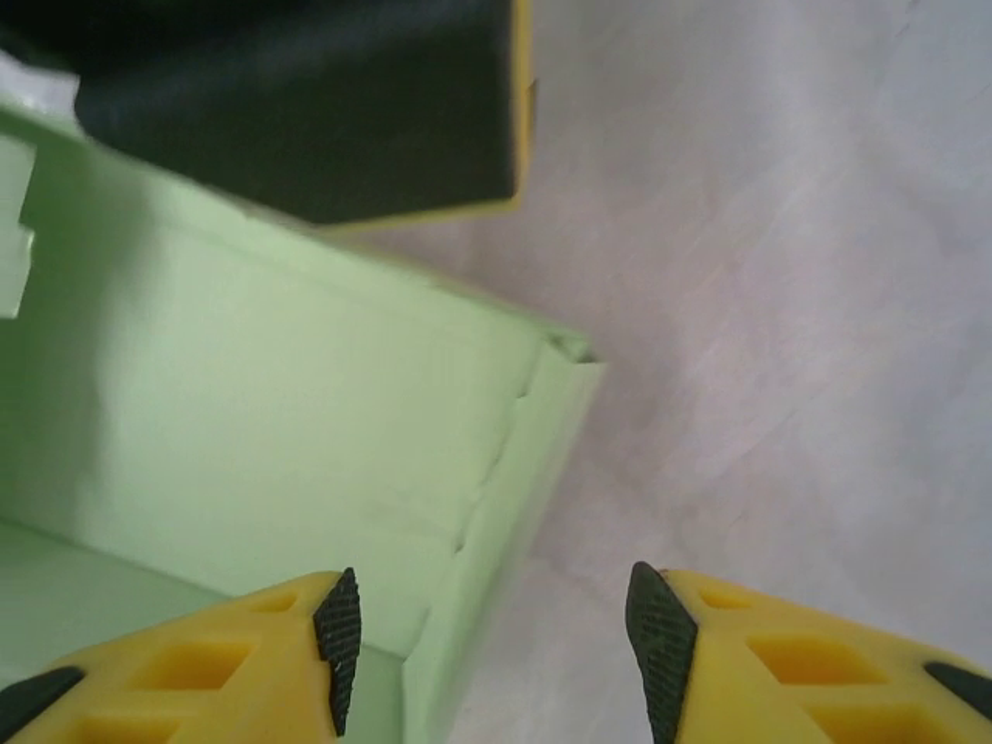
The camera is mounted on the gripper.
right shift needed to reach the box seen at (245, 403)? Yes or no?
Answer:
No
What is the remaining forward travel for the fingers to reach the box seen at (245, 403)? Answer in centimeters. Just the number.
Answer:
7.2
